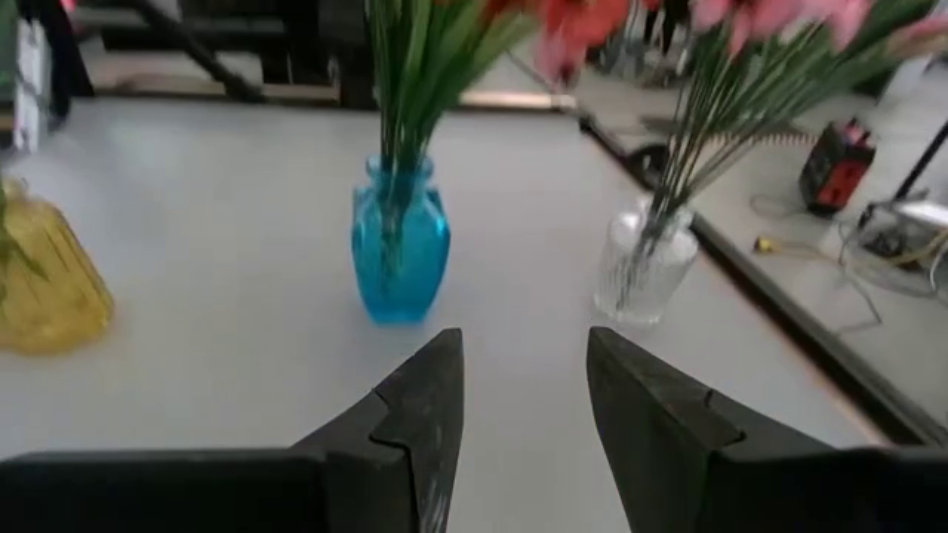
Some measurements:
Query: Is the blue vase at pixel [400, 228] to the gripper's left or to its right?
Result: I'd say left.
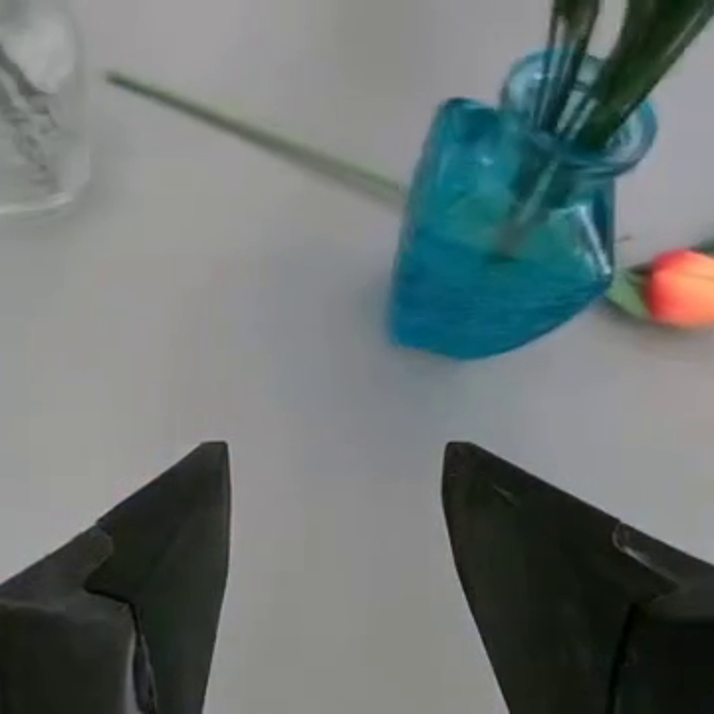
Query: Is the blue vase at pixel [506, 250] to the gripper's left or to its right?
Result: I'd say right.
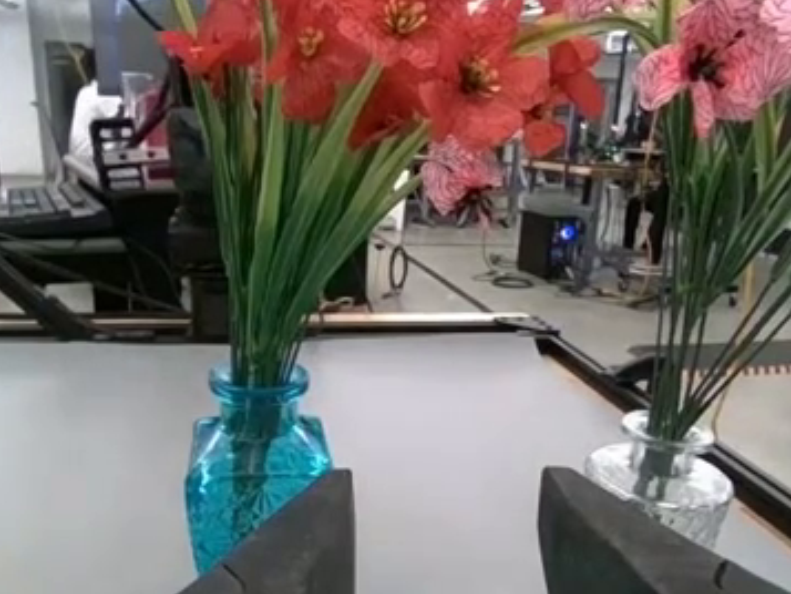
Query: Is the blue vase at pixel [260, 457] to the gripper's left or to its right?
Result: I'd say left.
